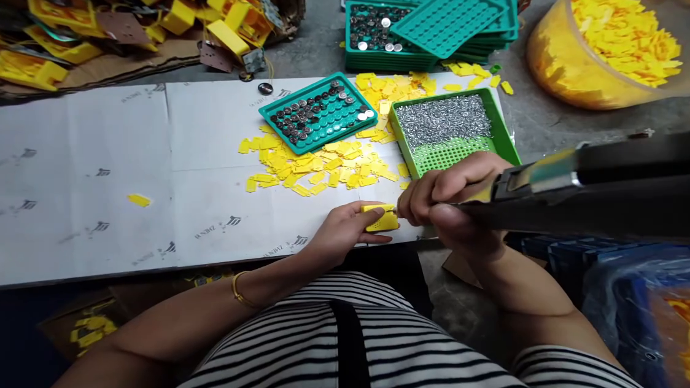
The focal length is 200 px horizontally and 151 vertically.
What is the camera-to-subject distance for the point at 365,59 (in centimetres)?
27.6

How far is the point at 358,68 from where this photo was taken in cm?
29.3

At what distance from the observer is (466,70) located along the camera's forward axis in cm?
28.8

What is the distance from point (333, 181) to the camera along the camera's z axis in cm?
28.8

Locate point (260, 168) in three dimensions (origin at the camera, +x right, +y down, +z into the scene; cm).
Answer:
(-12.0, -4.8, 29.5)

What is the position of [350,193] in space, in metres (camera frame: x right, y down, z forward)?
(0.009, -0.001, 0.288)

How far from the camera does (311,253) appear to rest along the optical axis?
8.35 inches

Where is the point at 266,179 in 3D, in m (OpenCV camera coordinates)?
(-0.110, -0.028, 0.291)

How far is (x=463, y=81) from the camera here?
289 millimetres

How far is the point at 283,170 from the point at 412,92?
246 millimetres

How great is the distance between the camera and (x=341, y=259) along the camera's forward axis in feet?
0.727

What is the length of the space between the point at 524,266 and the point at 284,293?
255 millimetres

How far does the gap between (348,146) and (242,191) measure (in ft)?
0.565

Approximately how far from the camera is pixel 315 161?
285mm

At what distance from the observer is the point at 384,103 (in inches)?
11.14

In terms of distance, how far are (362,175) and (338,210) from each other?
8.0cm
